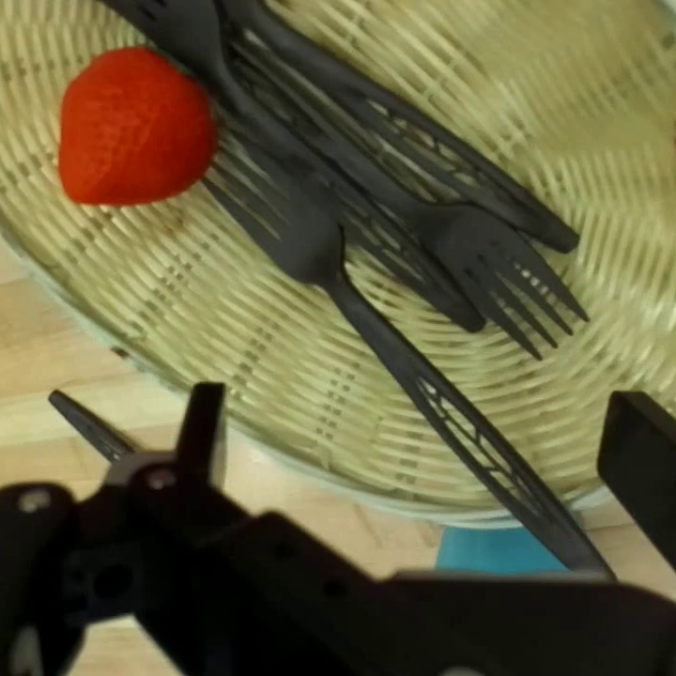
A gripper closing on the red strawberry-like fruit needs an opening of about 4.4 cm.
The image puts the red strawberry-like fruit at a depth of 18.9 cm.
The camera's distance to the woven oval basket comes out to 19.4 cm.
